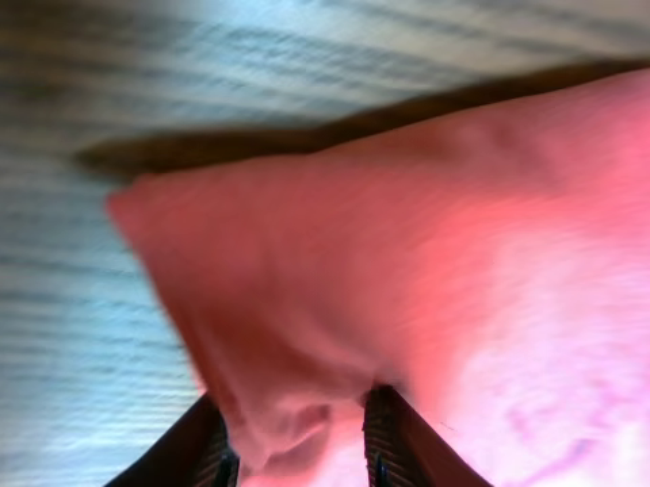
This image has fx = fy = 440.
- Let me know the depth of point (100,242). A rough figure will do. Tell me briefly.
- Approximately 11 cm.
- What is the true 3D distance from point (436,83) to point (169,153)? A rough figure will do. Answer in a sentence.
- It's about 7 cm.
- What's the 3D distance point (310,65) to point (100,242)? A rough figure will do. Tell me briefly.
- Roughly 7 cm.
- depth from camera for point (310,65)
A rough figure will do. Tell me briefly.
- 10 cm or so.
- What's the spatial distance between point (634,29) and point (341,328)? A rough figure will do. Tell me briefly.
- approx 12 cm
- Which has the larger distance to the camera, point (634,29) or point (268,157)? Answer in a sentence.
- I think point (634,29).
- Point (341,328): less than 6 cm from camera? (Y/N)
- N
